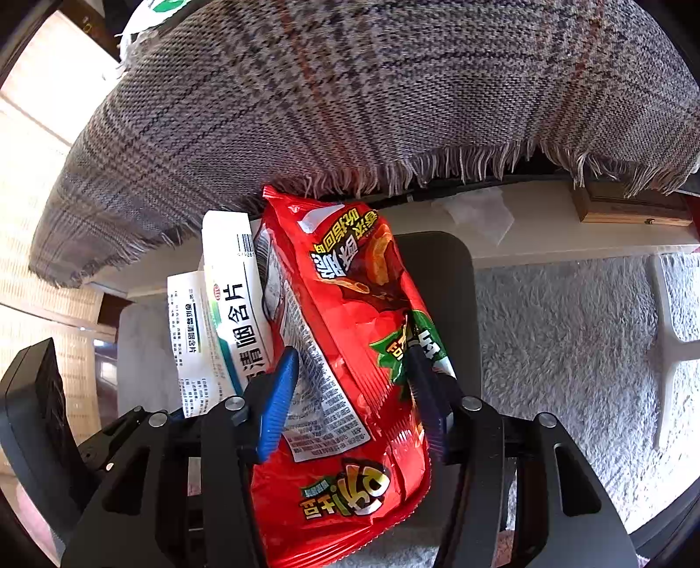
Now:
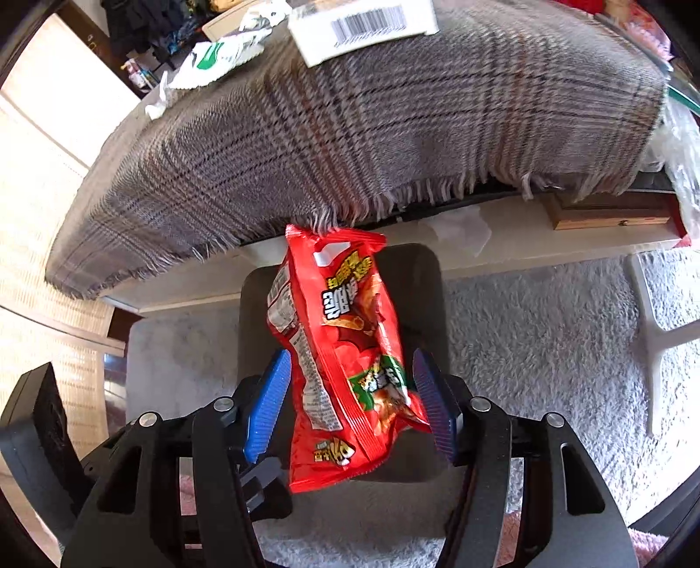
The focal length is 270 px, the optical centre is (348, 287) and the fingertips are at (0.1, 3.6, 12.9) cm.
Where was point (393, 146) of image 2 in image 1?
[419, 93]
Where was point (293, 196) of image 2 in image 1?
[276, 162]
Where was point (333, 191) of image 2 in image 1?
[330, 153]
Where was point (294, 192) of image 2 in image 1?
[277, 156]
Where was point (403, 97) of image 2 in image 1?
[439, 19]
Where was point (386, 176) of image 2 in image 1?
[406, 137]
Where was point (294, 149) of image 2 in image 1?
[272, 95]
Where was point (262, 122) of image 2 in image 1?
[224, 57]
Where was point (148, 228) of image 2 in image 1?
[108, 212]
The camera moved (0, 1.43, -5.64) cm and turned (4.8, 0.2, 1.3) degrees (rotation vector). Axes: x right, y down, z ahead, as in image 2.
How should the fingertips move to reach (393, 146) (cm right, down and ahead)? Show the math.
In image 1: (419, 93)
Lens distortion: too large to triangulate
Estimated depth ≈ 15.3 cm
Right of the camera ≈ 2.8 cm
Down from the camera ≈ -9.0 cm
Offset = (right, down, depth) - fingertips = (2.8, -9.0, 15.3) - (0.1, 3.6, 12.9) = (2.7, -12.6, 2.4) cm
Would the fingertips close on that exact spot? no
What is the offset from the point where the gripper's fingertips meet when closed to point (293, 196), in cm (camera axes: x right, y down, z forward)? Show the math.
In image 1: (276, 162)
Lens distortion: too large to triangulate
Estimated depth ≈ 19.7 cm
Right of the camera ≈ -4.3 cm
Down from the camera ≈ -7.0 cm
Offset = (right, down, depth) - fingertips = (-4.3, -7.0, 19.7) - (0.1, 3.6, 12.9) = (-4.4, -10.6, 6.8) cm
Would the fingertips close on that exact spot? no
